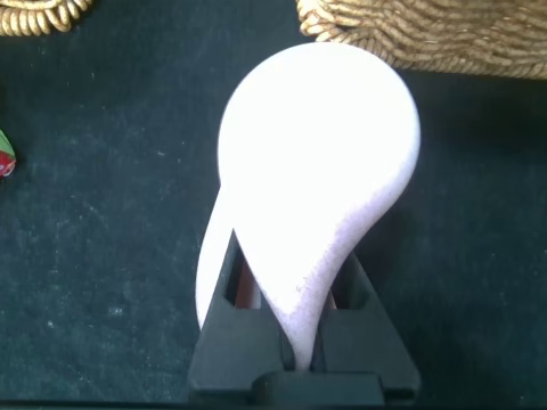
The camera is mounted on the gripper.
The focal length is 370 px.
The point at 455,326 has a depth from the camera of 133 mm.
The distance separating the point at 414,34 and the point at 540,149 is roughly 64 mm.
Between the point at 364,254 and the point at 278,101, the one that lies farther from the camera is the point at 364,254.
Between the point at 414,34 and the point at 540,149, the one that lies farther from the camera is the point at 540,149.
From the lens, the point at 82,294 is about 126 mm away.
